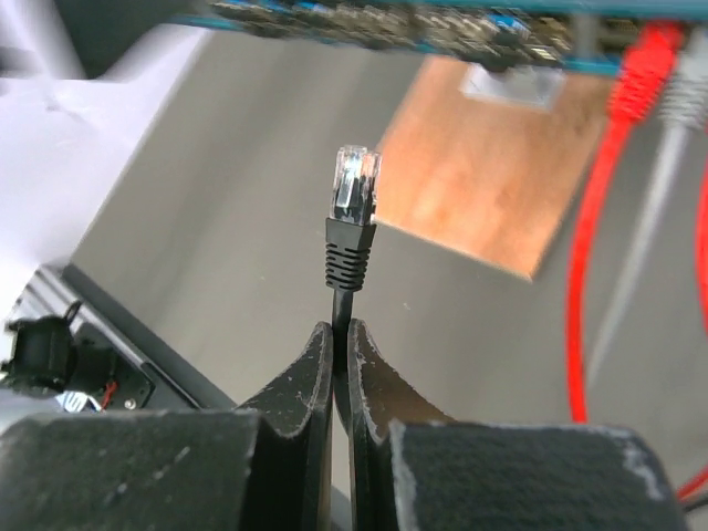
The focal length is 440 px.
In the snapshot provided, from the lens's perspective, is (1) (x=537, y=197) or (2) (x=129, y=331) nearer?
(1) (x=537, y=197)

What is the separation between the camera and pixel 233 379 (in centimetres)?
52.4

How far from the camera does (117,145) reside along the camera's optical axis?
2.652ft

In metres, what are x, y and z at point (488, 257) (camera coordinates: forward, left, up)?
(0.426, -0.132, 0.012)

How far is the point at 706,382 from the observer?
0.33 m

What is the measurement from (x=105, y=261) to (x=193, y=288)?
21.5 centimetres

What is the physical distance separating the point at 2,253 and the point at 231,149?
45.3cm

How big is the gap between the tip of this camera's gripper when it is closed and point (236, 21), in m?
0.20

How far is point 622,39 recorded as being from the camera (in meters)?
0.16

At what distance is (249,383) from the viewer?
20.16 inches

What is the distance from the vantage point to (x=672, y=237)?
1.221ft

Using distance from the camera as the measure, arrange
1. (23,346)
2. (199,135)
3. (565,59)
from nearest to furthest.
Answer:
(565,59) → (23,346) → (199,135)

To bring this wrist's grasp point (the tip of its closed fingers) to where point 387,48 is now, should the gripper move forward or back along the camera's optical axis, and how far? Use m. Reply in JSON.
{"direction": "forward", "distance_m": 0.063}

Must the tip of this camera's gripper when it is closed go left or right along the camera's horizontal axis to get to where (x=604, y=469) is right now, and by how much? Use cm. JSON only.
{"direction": "right", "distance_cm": 2.2}

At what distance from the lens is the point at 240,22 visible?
247 millimetres

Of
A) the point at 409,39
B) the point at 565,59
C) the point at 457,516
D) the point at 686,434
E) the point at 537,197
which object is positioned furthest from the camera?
the point at 537,197

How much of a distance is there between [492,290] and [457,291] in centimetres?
3.5

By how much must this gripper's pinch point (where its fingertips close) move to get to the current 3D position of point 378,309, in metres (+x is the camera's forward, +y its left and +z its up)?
(0.320, -0.031, -0.023)

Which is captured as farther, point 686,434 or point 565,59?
point 686,434

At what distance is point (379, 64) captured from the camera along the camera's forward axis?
575mm

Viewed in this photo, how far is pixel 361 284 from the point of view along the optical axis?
0.442 ft

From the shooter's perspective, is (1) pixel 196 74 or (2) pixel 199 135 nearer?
(2) pixel 199 135

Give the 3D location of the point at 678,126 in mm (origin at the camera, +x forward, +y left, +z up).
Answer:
(138, -105, 46)

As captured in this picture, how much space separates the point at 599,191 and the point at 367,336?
10.3 cm

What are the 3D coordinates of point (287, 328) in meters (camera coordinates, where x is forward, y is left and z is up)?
(0.513, 0.079, -0.070)

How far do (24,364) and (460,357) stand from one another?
18.91 inches

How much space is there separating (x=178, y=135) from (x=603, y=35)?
0.70 m
